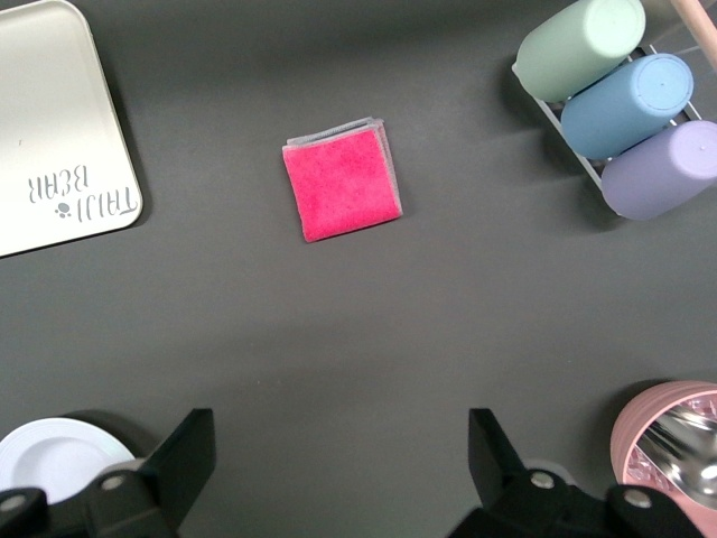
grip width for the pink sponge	11.9 cm
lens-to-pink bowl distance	49.0 cm
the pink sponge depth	50.3 cm
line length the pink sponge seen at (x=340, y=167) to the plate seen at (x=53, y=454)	55.3 cm
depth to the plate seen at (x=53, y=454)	59.1 cm
